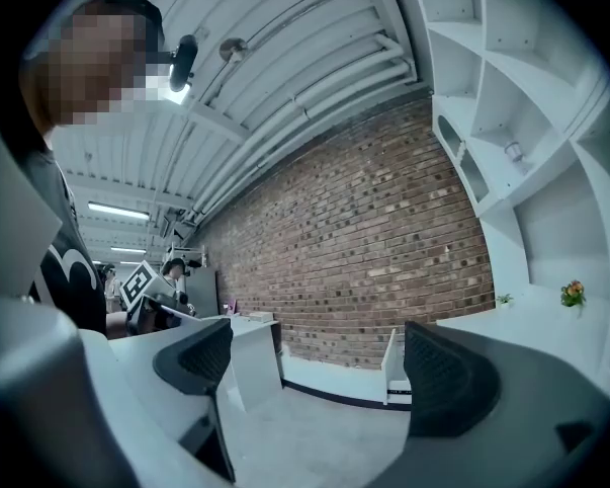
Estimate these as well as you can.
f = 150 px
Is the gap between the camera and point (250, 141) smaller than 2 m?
Yes

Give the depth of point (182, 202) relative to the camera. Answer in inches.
Close to 99.9 in.

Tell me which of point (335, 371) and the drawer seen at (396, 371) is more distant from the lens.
I'd go with point (335, 371).

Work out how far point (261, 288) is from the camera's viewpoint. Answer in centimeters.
It's roughly 169.2 cm from the lens.

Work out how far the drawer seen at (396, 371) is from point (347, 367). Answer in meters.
Looks like 0.555 m.

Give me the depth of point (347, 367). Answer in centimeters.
About 100.3 cm from the camera.

